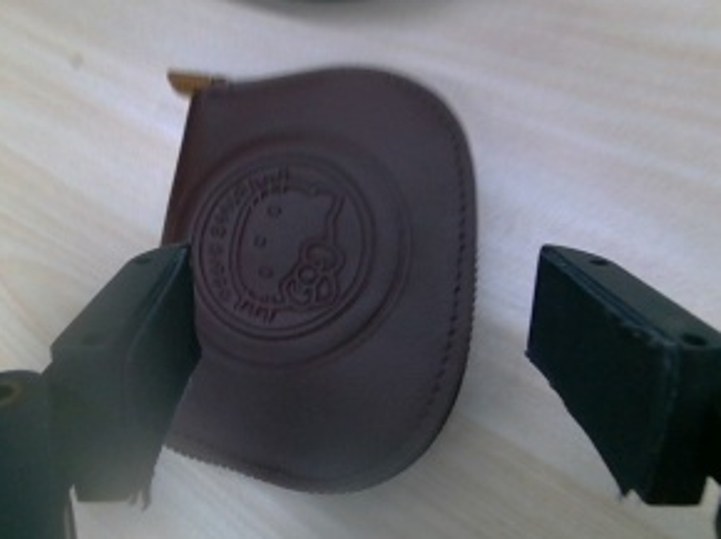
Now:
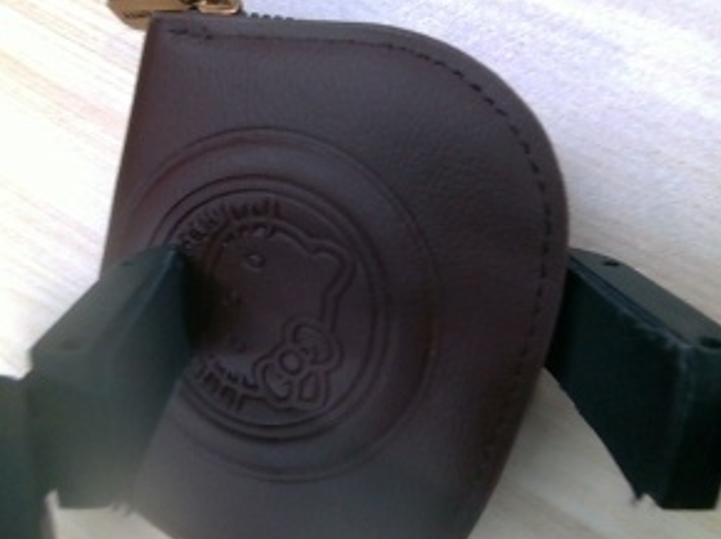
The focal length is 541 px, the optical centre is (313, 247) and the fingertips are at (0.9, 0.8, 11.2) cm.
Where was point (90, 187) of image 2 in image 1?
[143, 196]
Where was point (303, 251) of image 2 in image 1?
[308, 197]
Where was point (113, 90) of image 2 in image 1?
[169, 129]
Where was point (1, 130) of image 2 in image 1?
[78, 155]
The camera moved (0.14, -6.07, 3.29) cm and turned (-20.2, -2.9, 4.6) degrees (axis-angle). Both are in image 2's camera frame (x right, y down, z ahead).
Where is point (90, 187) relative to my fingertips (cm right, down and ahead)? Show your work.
Match in image 1: (143, 196)
Lens distortion: small
With the camera's turn undone = (143, 196) rotated by (20.2, 2.9, -4.6) degrees = (146, 5)
Parallax in y = 5 - 187 = -182 px
Pixels from centre = 5 - 247 = -242 px
Depth = (focal length × move down - pixels from centre × move ahead) / parallax = (541 × (-6.07) - (-242) × 3.29) / (-182) = (-3283.87 - (-796.18)) / (-182) = -2487.69 / (-182) = 13.7 cm
Right of the camera = (x - centre x) × depth / focal length = (90 - 313) × 13.7 / 541 = -5.6 cm
Down from the camera = (y - centre y) × depth / focal length = (187 - 247) × 13.7 / 541 = -1.5 cm
From the fingertips = (right, down, depth) - fingertips = (-5.6, -1.5, 13.7) - (0.9, 0.8, 11.2) = (-6.5, -2.3, 2.5) cm
Between the fingers? no
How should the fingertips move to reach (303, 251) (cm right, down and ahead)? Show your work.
Match in image 1: (308, 197)
Lens distortion: small
With the camera's turn undone = (308, 197) rotated by (20.2, 2.9, -4.6) degrees = (324, -11)
Parallax in y = -11 - 251 = -262 px
Pixels from centre = -11 - 247 = -258 px
Depth = (focal length × move down - pixels from centre × move ahead) / parallax = (541 × (-6.07) - (-258) × 3.29) / (-262) = (-3283.87 - (-848.82)) / (-262) = -2435.05 / (-262) = 9.3 cm
Right of the camera = (x - centre x) × depth / focal length = (303 - 313) × 9.3 / 541 = -0.2 cm
Down from the camera = (y - centre y) × depth / focal length = (251 - 247) × 9.3 / 541 = 0.1 cm
From the fingertips = (right, down, depth) - fingertips = (-0.2, 0.1, 9.3) - (0.9, 0.8, 11.2) = (-1.1, -0.7, -1.9) cm
Between the fingers? maybe
